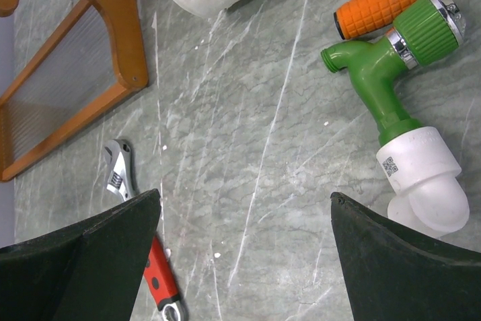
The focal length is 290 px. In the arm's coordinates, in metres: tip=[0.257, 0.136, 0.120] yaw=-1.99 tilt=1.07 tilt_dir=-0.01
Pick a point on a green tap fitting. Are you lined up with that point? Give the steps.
Green tap fitting: at (424, 37)
Going straight down, the gripper lands at: (327, 190)
Gap right in the image ≈ 0.076 m
Gap up in the image ≈ 0.093 m
Image right, in the arm's axes = (cos(yaw), sin(yaw)) = (cos(-1.99), sin(-1.99)) = (-0.407, -0.913)
Image up, in the arm's axes = (-sin(yaw), cos(yaw)) = (0.913, -0.407)
Move = gap right × image right + gap up × image up = 0.076 × (-0.407, -0.913) + 0.093 × (0.913, -0.407) = (0.054, -0.107) m
Target = tip + move = (0.257, 0.136) + (0.054, -0.107) = (0.311, 0.029) m
Length of the move = √(0.054² + (-0.107)²) = 0.120 m
Lined up (within 0.02 m)? 0.120 ≥ 0.02, so no
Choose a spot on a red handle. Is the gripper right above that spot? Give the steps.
Red handle: at (159, 275)
Going straight down, the gripper lands at: (327, 190)
Gap right in the image ≈ -0.195 m
Gap up in the image ≈ -0.101 m
Image right, in the arm's axes = (cos(yaw), sin(yaw)) = (cos(-1.99), sin(-1.99)) = (-0.407, -0.913)
Image up, in the arm's axes = (-sin(yaw), cos(yaw)) = (0.913, -0.407)
Move = gap right × image right + gap up × image up = -0.195 × (-0.407, -0.913) + (-0.101) × (0.913, -0.407) = (-0.013, 0.219) m
Target = tip + move = (0.257, 0.136) + (-0.013, 0.219) = (0.244, 0.355) m
Length of the move = √((-0.013)² + 0.219²) = 0.219 m
Lined up (within 0.02 m)? 0.219 ≥ 0.02, so no
